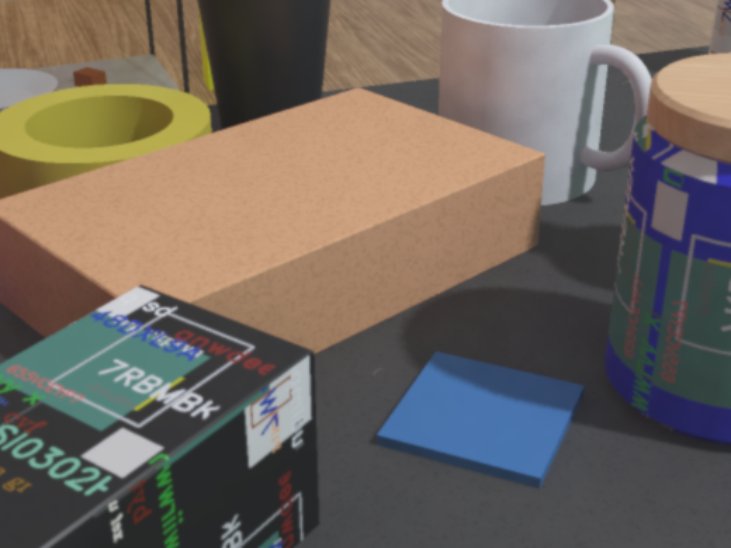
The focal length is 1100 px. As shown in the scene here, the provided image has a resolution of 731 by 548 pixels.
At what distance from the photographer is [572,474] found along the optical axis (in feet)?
1.287

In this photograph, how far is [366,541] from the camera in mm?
362

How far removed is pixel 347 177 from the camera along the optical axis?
499 mm

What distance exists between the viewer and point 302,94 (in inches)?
25.23

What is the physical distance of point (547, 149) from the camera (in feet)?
1.884

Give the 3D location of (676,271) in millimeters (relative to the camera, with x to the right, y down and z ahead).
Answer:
(107, -1, 381)

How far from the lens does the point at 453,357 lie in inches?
17.73

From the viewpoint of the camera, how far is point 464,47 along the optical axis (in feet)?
1.849

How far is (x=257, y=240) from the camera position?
0.444 m

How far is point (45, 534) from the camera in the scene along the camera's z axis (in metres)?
0.262
